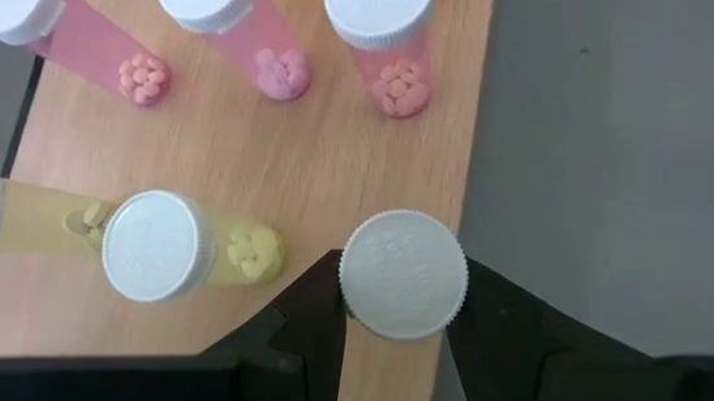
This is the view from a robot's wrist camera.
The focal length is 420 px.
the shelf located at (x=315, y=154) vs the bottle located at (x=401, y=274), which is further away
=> shelf
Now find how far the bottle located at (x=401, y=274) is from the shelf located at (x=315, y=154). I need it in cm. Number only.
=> 8.0
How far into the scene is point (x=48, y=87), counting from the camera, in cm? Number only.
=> 19.3
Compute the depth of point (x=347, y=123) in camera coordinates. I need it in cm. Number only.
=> 15.8
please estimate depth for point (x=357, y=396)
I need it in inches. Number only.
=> 5.6
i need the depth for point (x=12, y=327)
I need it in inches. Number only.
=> 7.0
